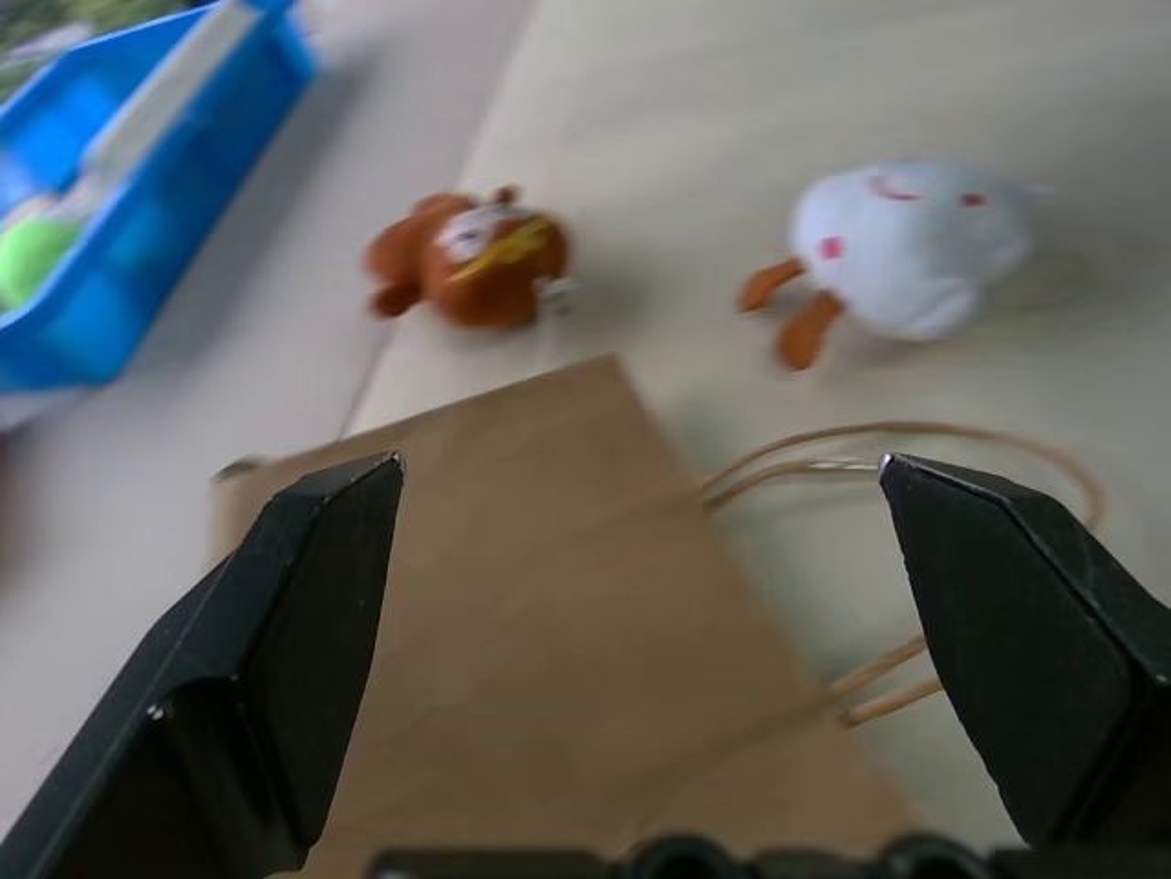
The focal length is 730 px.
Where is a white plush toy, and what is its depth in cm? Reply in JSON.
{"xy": [901, 242], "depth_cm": 22.7}
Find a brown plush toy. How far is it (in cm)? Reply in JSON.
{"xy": [469, 257], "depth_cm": 28.3}
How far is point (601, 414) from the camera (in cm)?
24.1
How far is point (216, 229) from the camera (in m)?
0.445
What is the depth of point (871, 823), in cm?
15.3
